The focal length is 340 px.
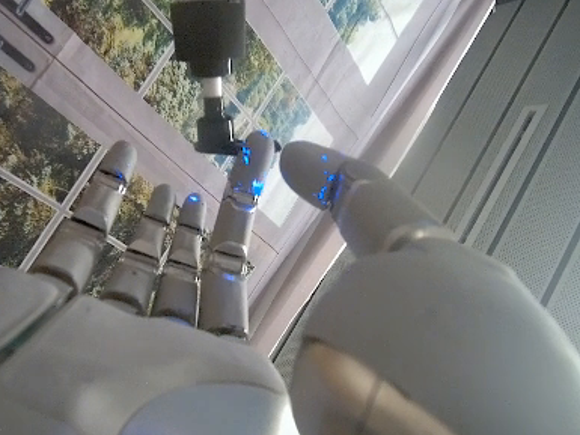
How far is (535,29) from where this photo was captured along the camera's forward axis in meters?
1.88

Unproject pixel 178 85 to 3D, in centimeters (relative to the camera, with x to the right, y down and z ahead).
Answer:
(-19.6, -21.2, 57.1)

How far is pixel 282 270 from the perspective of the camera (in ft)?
2.65

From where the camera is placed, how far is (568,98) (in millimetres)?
1579

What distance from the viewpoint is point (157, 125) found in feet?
1.84

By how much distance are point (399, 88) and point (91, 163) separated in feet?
2.49

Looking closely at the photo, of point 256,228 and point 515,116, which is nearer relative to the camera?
point 256,228

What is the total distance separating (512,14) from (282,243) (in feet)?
6.32

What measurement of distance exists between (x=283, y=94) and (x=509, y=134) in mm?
1290

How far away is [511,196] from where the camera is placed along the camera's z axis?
4.818ft

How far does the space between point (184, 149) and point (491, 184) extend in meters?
1.35

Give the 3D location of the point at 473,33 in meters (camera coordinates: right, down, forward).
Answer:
(0.483, -0.459, 1.058)

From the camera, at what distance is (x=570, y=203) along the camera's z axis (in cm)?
134.5

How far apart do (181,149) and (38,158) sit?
23.1cm

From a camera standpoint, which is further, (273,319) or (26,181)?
(273,319)

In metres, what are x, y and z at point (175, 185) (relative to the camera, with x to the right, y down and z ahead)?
(-0.214, -0.054, 0.600)

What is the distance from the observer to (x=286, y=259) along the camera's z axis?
81.1 centimetres

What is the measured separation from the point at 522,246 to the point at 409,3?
2.917ft

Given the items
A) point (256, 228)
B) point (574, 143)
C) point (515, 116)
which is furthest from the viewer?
point (515, 116)

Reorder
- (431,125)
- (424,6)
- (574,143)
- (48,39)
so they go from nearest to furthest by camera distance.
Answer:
(48,39) → (424,6) → (574,143) → (431,125)

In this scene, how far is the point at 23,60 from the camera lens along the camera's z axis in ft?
1.38

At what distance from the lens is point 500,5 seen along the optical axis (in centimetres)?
209.3
